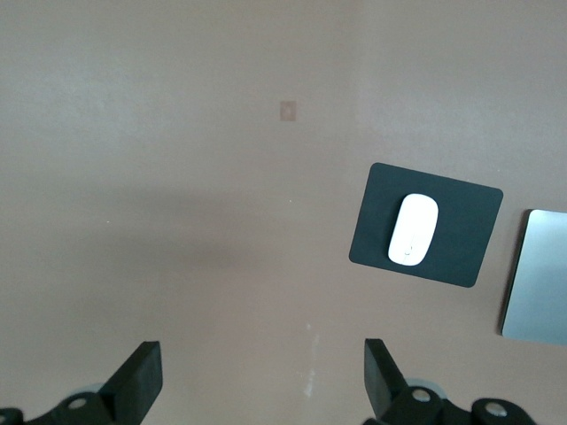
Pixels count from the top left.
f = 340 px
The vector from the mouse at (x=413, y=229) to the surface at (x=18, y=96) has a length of 66 centimeters.
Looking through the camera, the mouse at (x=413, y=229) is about 52 centimeters away.
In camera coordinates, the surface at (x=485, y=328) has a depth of 56 centimeters.
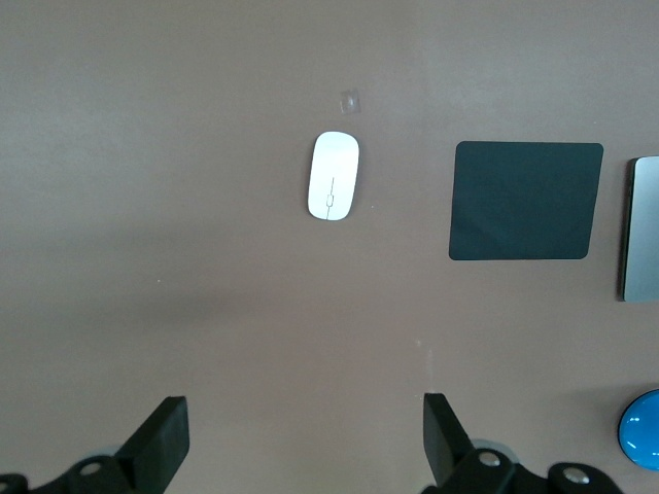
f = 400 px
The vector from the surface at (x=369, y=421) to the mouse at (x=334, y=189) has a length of 36 centimeters.
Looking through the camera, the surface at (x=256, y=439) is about 61 centimeters away.
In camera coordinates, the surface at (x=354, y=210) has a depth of 54 centimeters.
